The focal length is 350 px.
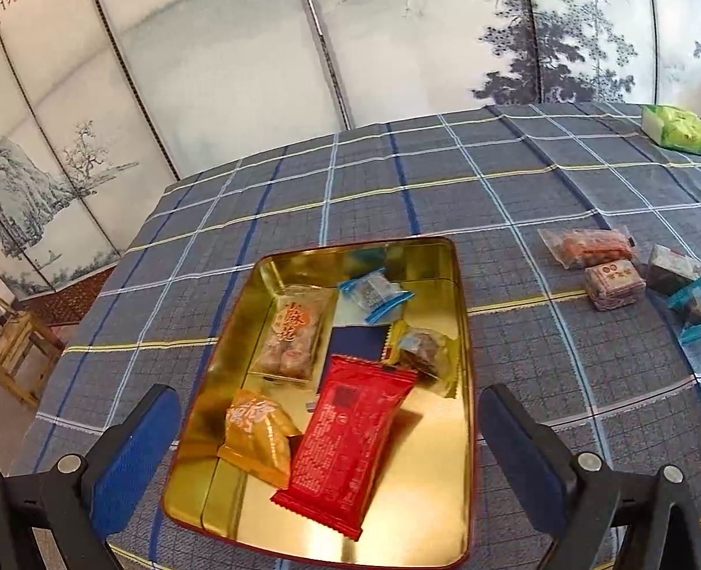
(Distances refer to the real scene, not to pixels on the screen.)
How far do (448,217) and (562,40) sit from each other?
69.8 centimetres

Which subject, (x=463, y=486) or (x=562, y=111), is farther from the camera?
(x=562, y=111)

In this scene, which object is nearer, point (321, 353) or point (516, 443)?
point (516, 443)

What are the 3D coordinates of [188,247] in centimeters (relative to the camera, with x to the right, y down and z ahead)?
(-23.4, -5.5, 47.4)

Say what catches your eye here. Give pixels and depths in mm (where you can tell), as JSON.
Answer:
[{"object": "pink block", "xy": [614, 283], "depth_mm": 230}, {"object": "red packet", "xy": [347, 446], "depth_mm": 199}, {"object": "dark packet", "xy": [673, 269]}, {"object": "teal-ended sweet", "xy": [696, 309]}, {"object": "orange packet", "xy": [588, 246], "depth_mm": 267}, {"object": "gold-lined red toffee tin", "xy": [465, 469], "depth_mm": 191}]

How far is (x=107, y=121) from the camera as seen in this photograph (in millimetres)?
764

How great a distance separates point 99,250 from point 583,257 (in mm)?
1490

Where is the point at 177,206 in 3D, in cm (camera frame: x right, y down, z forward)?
(-33.4, -15.3, 61.5)

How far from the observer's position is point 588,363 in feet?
0.707

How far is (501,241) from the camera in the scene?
0.331m

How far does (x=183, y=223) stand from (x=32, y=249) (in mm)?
1236

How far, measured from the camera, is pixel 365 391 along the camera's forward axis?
8.46 inches

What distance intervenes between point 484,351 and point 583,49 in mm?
887

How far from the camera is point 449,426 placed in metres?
0.216

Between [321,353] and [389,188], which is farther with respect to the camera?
[389,188]

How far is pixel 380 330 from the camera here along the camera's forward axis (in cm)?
26.6

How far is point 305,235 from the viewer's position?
41.7cm

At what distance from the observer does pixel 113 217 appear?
40.62 inches
